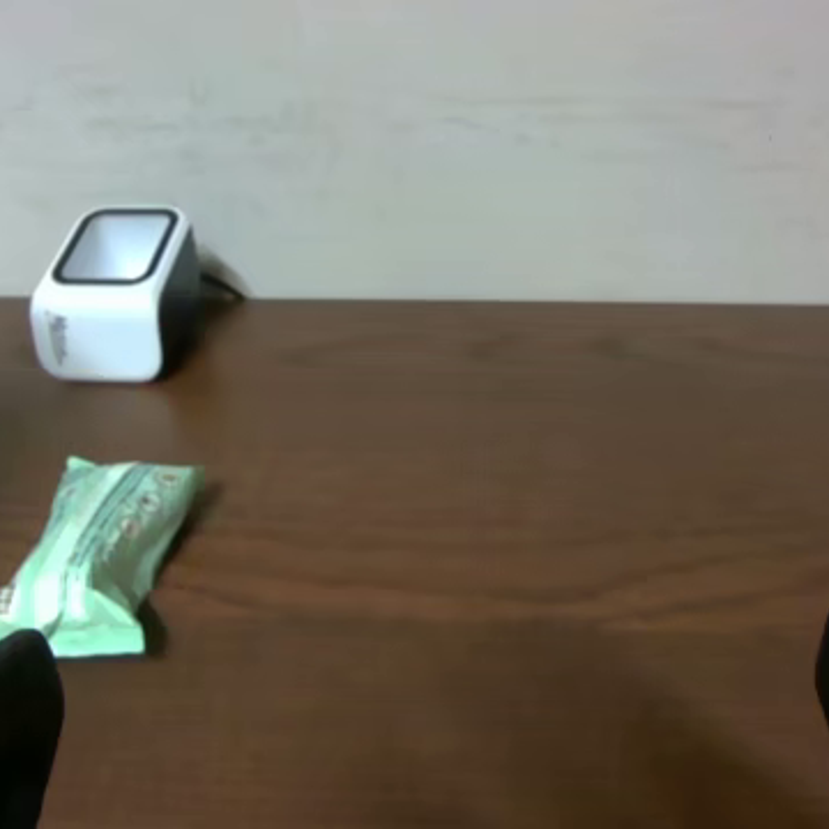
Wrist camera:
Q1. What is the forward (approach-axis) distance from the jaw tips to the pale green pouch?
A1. 6.2 in more.

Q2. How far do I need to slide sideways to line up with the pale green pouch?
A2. For the pale green pouch: 5.1 in left.

